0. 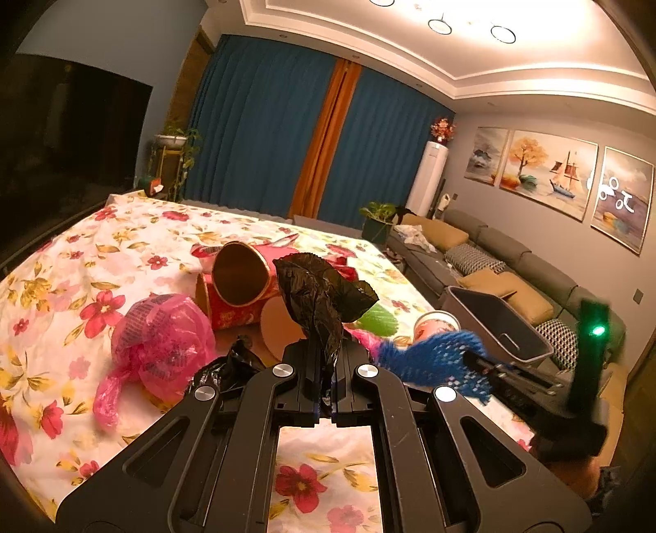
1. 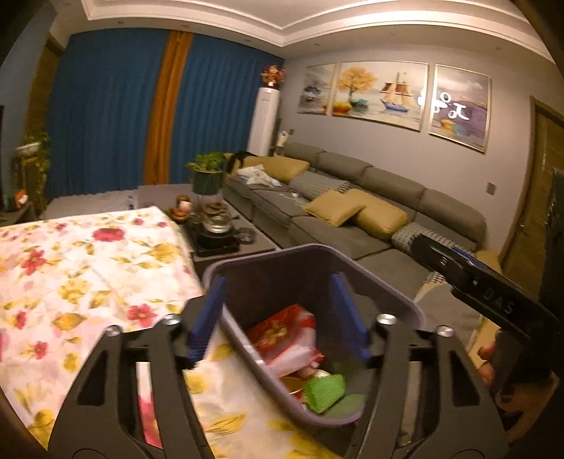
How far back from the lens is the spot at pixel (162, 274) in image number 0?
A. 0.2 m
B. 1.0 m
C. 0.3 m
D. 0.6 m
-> C.
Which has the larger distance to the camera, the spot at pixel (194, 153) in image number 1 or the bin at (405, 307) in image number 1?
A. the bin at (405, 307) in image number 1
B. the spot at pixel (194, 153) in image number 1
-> B.
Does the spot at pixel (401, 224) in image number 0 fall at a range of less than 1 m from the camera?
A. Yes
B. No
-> B.
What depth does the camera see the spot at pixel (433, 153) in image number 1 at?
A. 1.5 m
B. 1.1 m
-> A.
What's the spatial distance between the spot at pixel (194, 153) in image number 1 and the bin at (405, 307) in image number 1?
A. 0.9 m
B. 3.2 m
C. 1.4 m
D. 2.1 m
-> B.
